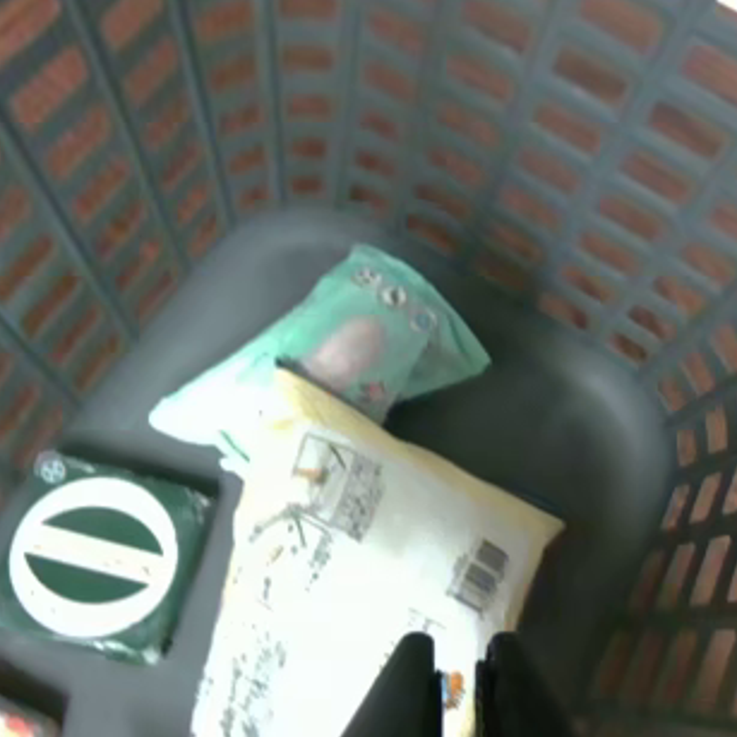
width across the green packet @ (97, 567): 6 cm.
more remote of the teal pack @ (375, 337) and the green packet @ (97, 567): The teal pack.
